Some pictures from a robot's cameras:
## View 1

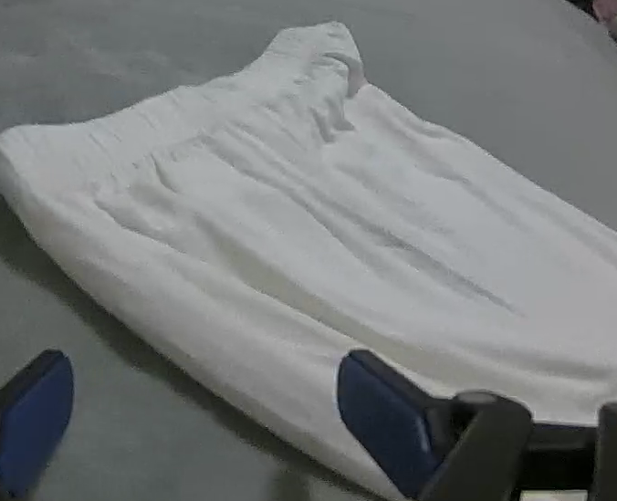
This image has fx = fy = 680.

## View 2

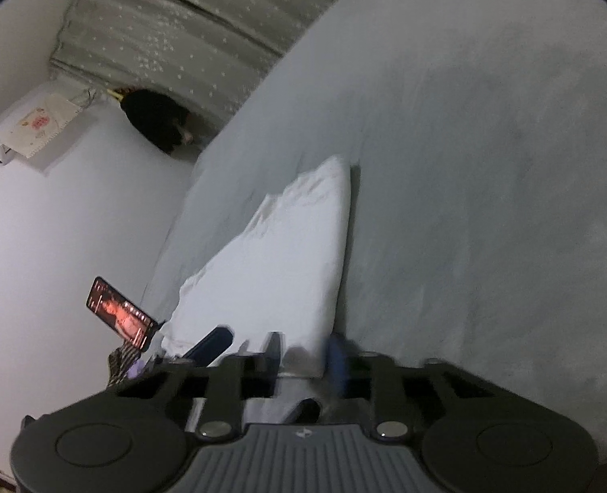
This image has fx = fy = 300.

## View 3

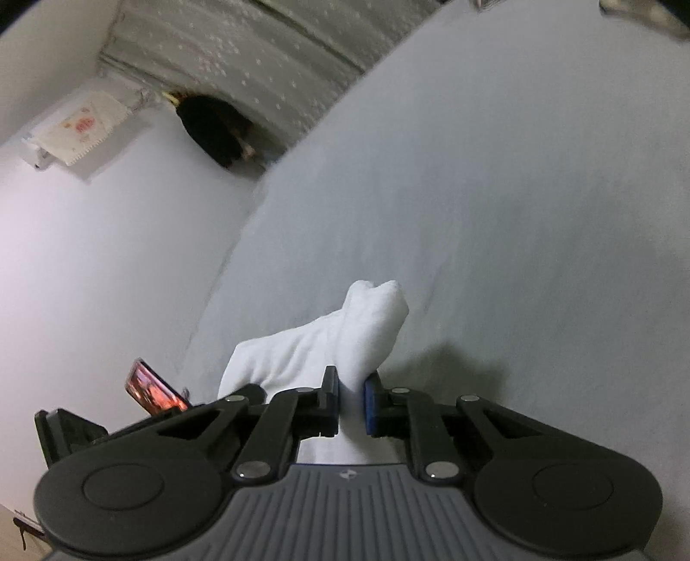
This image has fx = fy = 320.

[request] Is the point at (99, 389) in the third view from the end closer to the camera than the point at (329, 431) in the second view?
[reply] Nope.
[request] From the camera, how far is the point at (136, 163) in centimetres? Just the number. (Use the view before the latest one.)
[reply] 226.9
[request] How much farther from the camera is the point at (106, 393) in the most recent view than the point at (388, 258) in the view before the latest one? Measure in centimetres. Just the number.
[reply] 116.4
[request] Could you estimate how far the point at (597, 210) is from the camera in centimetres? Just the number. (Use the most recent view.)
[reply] 10.9
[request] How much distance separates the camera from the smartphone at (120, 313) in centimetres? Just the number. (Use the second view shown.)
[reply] 49.8
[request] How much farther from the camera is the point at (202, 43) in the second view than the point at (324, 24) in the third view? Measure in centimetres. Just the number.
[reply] 38.4
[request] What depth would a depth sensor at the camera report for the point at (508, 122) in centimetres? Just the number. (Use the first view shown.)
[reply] 49.4
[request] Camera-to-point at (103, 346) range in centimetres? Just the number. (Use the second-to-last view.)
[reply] 147.6
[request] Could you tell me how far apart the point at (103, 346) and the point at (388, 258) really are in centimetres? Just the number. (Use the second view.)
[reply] 192.4
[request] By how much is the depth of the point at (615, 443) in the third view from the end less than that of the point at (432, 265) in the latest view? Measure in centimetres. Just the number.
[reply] 10.8
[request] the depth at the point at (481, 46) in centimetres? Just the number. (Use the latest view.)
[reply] 29.6
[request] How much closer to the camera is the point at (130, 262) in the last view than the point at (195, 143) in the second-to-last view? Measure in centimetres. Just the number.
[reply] 103.9
